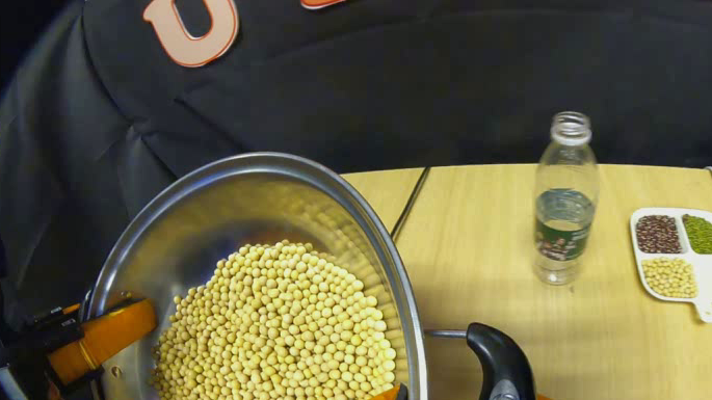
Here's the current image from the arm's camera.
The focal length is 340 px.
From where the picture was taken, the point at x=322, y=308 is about 18.6 cm away.
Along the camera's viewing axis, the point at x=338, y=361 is 16.3 cm out.
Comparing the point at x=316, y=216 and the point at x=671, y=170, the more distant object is the point at x=671, y=170.
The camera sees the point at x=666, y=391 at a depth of 14.3 cm.
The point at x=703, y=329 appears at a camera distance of 16.2 cm.
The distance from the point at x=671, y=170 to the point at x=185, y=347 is 58.6 cm.
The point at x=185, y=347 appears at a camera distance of 19.5 cm.
